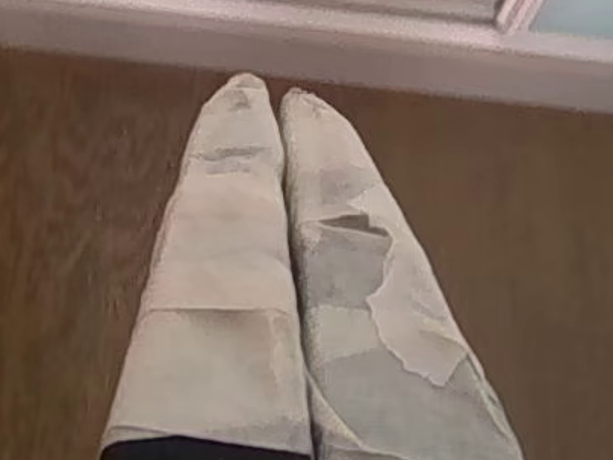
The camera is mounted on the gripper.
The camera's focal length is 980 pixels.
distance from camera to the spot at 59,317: 76.7 cm
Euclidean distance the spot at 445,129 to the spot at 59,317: 38.3 cm
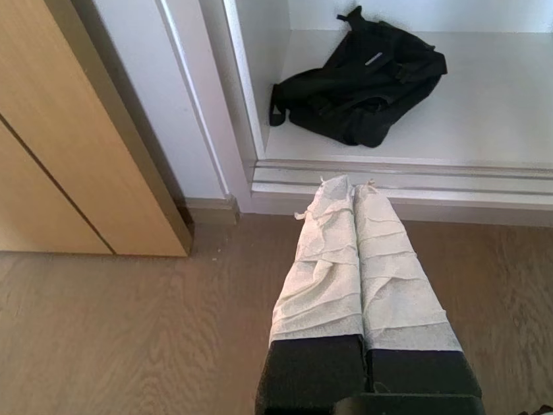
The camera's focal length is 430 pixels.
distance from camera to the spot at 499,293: 78.5 cm
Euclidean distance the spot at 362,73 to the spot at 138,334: 69.9 cm
